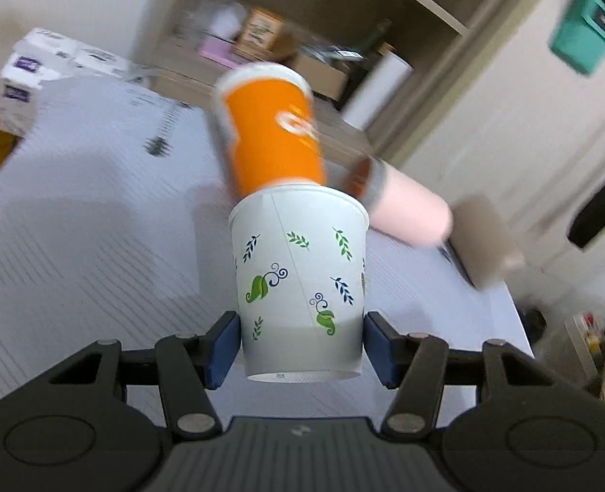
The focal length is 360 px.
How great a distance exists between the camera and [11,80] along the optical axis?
50.2 cm

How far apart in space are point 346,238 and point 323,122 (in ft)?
1.914

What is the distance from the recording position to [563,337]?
0.878 meters

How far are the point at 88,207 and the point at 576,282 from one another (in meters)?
1.571

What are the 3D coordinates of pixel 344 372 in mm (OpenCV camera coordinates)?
(16, 48, 130)

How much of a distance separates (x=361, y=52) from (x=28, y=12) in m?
0.953

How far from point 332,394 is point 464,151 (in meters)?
0.588

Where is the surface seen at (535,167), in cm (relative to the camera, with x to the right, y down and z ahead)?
(52.6, -17.3, 66.8)

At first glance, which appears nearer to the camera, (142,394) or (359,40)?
(142,394)

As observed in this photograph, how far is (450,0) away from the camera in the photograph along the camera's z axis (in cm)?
55.6

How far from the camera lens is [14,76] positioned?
0.503 meters

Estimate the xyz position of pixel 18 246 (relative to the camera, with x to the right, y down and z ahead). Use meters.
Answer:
(-0.165, 0.002, 0.160)

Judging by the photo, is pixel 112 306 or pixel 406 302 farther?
pixel 406 302

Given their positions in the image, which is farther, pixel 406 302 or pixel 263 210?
pixel 406 302

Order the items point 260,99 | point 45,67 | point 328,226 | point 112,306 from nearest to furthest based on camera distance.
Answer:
1. point 328,226
2. point 112,306
3. point 260,99
4. point 45,67

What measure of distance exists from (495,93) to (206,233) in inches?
22.66

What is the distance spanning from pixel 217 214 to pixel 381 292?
0.504ft

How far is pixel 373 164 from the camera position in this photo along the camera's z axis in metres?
0.314

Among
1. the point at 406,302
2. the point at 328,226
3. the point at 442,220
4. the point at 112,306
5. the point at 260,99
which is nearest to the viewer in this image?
the point at 328,226

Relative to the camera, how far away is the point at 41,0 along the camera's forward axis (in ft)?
1.982

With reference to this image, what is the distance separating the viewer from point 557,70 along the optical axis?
0.486m

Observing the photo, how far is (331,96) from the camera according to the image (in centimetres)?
71.8

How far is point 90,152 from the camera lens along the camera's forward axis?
22.8cm
